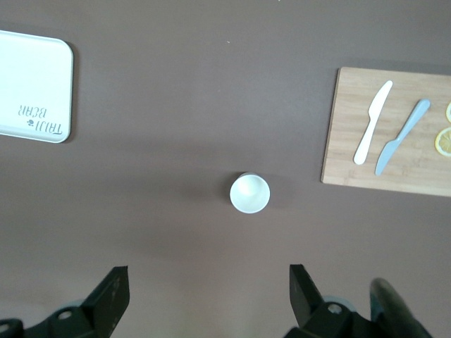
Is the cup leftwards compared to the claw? nope
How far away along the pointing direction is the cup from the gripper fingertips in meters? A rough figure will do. 0.42
